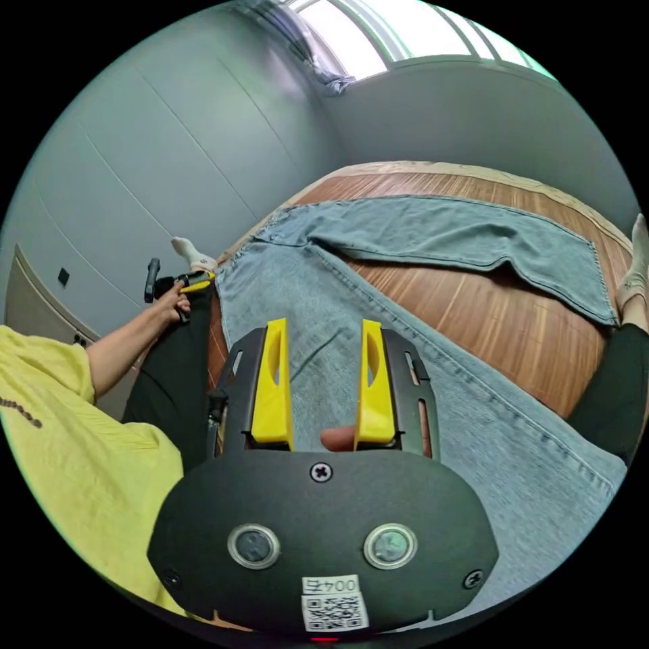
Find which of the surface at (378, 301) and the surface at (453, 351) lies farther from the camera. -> surface at (378, 301)
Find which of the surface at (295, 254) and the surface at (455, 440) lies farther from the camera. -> surface at (295, 254)
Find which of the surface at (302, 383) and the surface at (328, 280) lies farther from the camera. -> surface at (328, 280)
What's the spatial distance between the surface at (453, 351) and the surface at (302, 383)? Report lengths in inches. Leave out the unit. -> 8.4
